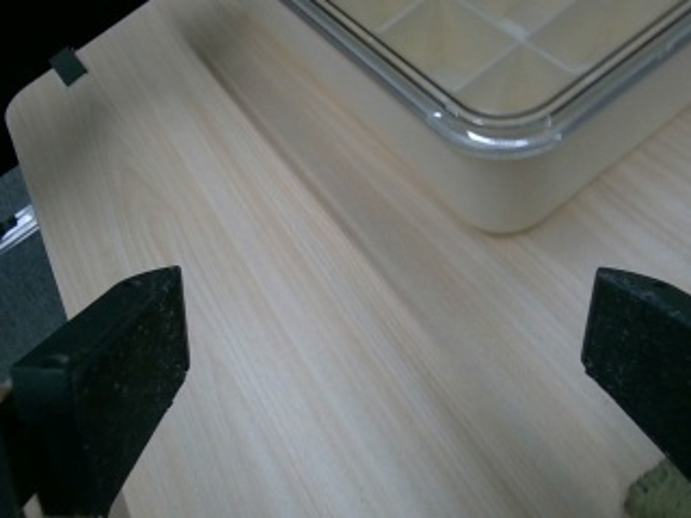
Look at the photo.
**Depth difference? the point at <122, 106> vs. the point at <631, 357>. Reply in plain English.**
The point at <122, 106> is farther by 25.4 centimetres.

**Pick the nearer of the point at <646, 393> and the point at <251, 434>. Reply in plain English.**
It looks like the point at <646, 393> is nearer.

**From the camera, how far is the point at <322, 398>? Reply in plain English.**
Roughly 21.4 centimetres.

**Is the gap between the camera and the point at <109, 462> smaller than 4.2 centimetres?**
no

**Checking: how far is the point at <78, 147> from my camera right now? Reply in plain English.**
Around 33.0 centimetres.

